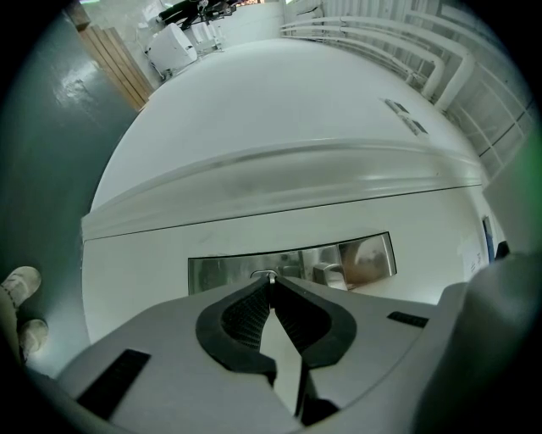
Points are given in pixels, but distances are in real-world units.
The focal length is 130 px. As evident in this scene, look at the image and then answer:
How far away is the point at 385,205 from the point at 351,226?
0.084 metres

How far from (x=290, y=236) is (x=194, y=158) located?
0.851 ft

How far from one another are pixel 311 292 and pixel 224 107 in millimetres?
473

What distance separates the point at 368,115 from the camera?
0.246 metres

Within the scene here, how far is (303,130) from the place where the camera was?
0.236 meters

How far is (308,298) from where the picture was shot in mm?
66

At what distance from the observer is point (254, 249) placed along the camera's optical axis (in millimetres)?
177

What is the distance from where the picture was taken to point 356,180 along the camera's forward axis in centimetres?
18.4

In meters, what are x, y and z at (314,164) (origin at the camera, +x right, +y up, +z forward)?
(0.070, 0.082, 0.189)

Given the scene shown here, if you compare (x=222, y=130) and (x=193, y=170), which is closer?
(x=193, y=170)

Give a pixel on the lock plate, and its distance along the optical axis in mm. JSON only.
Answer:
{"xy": [224, 272], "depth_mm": 167}

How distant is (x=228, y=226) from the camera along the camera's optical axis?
0.194 metres

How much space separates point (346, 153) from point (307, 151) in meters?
0.068

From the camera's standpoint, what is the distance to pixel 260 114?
0.272 meters

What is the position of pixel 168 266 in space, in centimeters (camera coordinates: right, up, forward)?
(-17.9, -9.0, 18.3)

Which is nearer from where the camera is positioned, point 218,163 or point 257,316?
point 257,316

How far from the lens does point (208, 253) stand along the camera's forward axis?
7.20 inches
